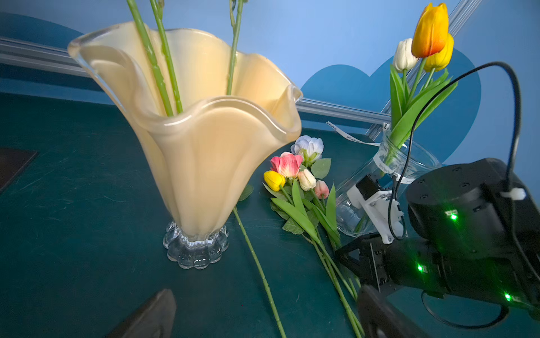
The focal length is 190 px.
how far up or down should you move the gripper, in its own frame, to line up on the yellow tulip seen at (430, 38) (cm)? 12.3 up
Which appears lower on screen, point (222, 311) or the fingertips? point (222, 311)
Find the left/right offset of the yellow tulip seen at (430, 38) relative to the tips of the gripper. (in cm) 17.5 right
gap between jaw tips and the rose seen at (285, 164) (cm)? 30.4
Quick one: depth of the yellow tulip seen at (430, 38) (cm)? 20.2
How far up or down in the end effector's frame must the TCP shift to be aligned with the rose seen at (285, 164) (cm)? 6.2 down
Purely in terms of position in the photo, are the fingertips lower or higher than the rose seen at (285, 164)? lower
